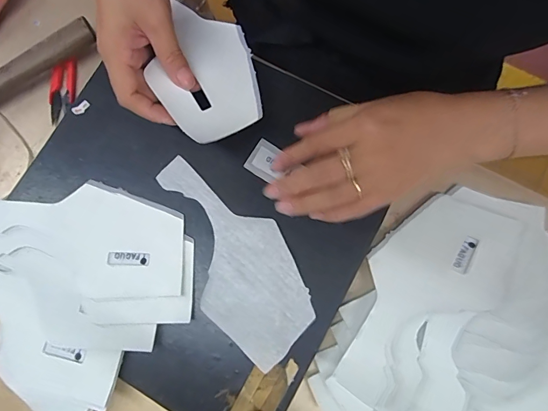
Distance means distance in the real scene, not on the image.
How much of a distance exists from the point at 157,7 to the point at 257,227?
0.192 m

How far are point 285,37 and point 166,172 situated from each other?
0.188 meters

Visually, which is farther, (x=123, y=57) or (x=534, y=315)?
(x=534, y=315)

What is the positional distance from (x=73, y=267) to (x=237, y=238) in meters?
0.140

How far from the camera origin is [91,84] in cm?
35.5

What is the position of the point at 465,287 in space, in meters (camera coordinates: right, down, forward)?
(0.156, 0.066, 0.336)

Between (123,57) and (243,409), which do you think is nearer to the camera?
(123,57)

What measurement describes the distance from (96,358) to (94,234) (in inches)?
3.92

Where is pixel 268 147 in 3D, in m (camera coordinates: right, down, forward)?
(-0.007, -0.054, 0.350)

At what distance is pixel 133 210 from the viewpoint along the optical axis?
1.099 feet

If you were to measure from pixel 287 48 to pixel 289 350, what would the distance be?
29.2 centimetres

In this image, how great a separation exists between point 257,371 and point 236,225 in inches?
4.73

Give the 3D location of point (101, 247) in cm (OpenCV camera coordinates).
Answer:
(-14.9, 3.5, 32.4)

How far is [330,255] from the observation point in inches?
13.06

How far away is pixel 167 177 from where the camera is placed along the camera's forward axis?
0.340m

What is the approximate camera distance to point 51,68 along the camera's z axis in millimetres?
369

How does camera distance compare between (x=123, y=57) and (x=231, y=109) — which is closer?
(x=123, y=57)

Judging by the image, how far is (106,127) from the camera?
13.75 inches

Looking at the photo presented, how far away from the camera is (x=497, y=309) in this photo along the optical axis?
328 mm

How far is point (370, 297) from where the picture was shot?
34.3 centimetres

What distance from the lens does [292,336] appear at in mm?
328
